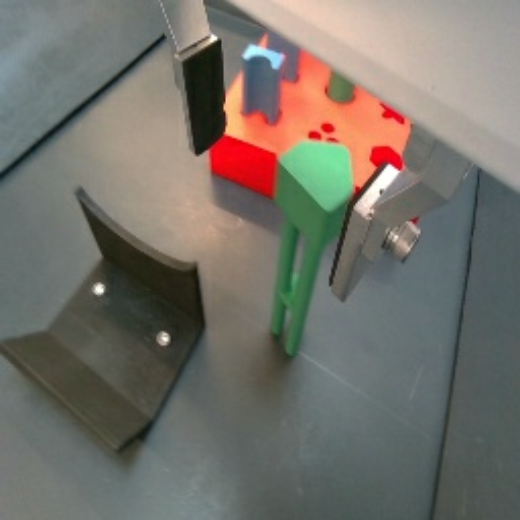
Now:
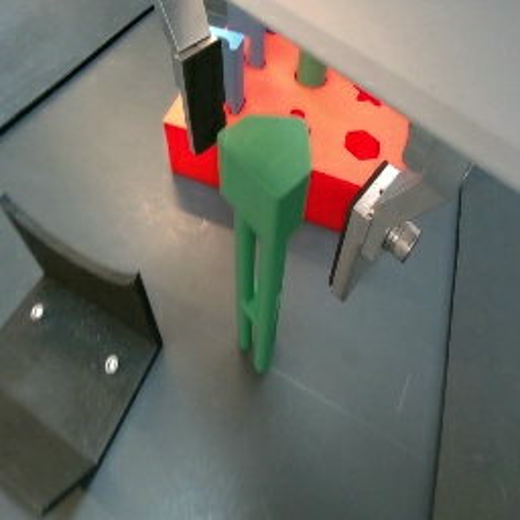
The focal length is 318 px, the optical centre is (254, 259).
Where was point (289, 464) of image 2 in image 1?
[314, 434]
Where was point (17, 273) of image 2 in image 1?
[78, 254]
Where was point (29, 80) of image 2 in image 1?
[83, 81]
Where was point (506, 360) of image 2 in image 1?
[509, 359]
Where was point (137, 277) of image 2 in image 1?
[194, 265]
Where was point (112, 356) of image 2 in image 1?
[164, 332]
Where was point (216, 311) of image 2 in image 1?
[251, 300]
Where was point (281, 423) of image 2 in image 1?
[308, 400]
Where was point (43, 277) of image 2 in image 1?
[102, 260]
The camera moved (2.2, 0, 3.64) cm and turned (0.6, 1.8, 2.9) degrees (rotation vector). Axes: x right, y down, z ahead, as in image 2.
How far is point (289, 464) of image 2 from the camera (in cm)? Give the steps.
Same point in image 1: (314, 434)
Lens distortion: small, but non-square pixels can throw off triangulation
Depth by eye ≈ 21.8 cm
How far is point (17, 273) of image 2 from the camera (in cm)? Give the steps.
Same point in image 1: (78, 254)
Lens distortion: small
Without the rotation = (78, 254) rotated by (-0.6, -1.8, -2.9) degrees = (65, 267)
Disparity in x = 65 - 17 = 48 px
Pixels from centre = 65 - 254 = -189 px
Depth = (focal length * move right - pixels from centre * move ahead) / disparity = (318 * 2.2 - (-189) * 3.64) / 48 = (699.6 - (-687.96)) / 48 = 1387.56 / 48 = 28.9 cm
